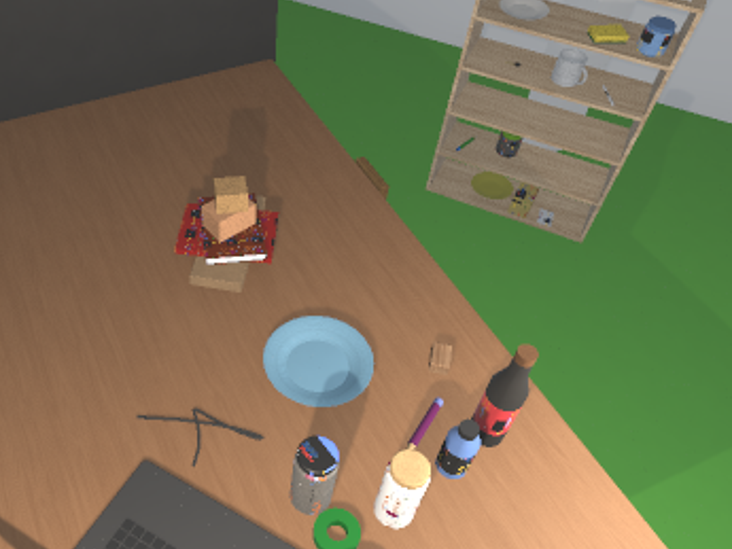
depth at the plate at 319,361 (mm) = 1301
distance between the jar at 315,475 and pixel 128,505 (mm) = 305
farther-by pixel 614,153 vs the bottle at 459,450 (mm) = 1572
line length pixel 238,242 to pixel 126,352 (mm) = 307
